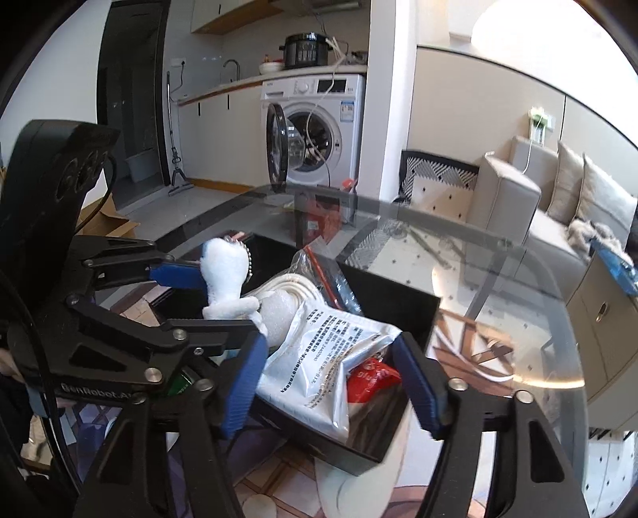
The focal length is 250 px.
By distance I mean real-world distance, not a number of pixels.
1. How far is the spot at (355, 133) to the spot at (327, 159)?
My estimate is 20.5 cm.
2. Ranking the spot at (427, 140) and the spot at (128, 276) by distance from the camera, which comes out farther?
My answer is the spot at (427, 140).
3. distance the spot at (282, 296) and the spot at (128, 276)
I get 11.1 cm.
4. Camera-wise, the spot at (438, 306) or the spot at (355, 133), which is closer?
Looks like the spot at (438, 306).
